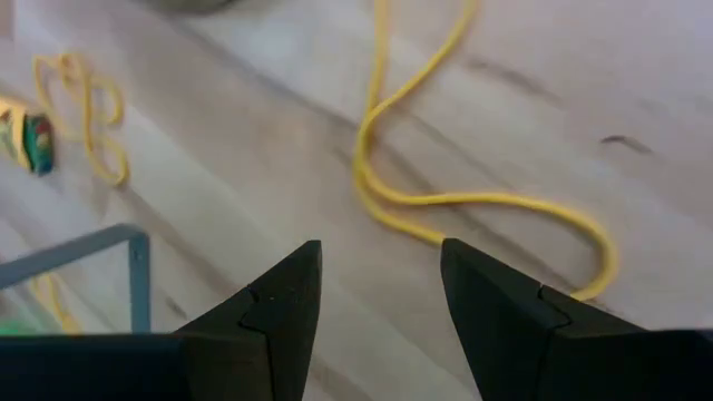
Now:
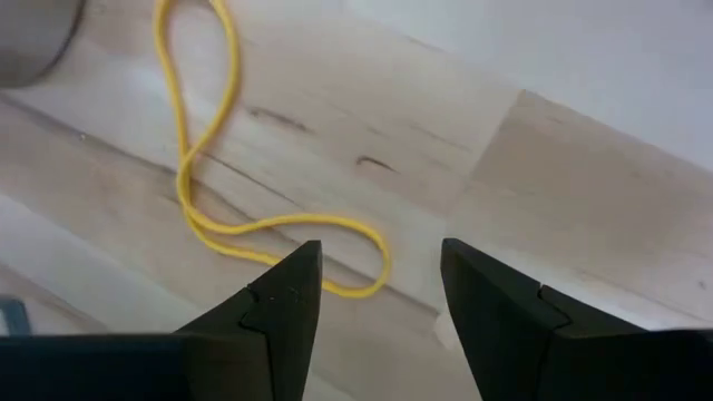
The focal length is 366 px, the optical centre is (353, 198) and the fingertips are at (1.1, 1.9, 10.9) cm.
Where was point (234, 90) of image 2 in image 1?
[458, 37]
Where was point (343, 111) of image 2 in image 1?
[604, 76]
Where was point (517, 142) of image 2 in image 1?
out of view
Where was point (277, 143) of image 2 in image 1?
[499, 106]
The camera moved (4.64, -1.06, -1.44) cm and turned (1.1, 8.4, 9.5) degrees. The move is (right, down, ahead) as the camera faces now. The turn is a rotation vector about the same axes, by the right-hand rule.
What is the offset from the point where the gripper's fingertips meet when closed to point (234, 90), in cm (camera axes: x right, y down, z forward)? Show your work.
Match in image 1: (458, 37)
Lens distortion: small
Corrected for the turn = (458, 37) rotated by (-1.1, -8.4, -9.5) degrees = (375, 39)
Parallax in x = 375 - 234 = 141 px
Pixels from centre = 375 - 353 = 22 px
Depth = (focal length × move right - pixels from centre × move ahead) / parallax = (366 × 4.64 - 22 × (-1.44)) / 141 = (1698.24 - (-31.68)) / 141 = 1729.92 / 141 = 12.3 cm
Right of the camera = (x - centre x) × depth / focal length = (234 - 353) × 12.3 / 366 = -4.0 cm
Down from the camera = (y - centre y) × depth / focal length = (90 - 198) × 12.3 / 366 = -3.6 cm
From the fingertips = (right, down, depth) - fingertips = (-4.0, -3.6, 12.3) - (1.1, 1.9, 10.9) = (-5.1, -5.5, 1.4) cm
Between the fingers? no
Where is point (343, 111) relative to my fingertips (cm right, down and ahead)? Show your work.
Match in image 1: (604, 76)
Lens distortion: small
Corrected for the turn = (604, 76) rotated by (-1.1, -8.4, -9.5) degrees = (510, 61)
Parallax in x = 510 - 343 = 167 px
Pixels from centre = 510 - 353 = 157 px
Depth = (focal length × move right - pixels from centre × move ahead) / parallax = (366 × 4.64 - 157 × (-1.44)) / 167 = (1698.24 - (-226.08)) / 167 = 1924.32 / 167 = 11.5 cm
Right of the camera = (x - centre x) × depth / focal length = (343 - 353) × 11.5 / 366 = -0.3 cm
Down from the camera = (y - centre y) × depth / focal length = (111 - 198) × 11.5 / 366 = -2.7 cm
From the fingertips = (right, down, depth) - fingertips = (-0.3, -2.7, 11.5) - (1.1, 1.9, 10.9) = (-1.4, -4.6, 0.6) cm
Between the fingers? no
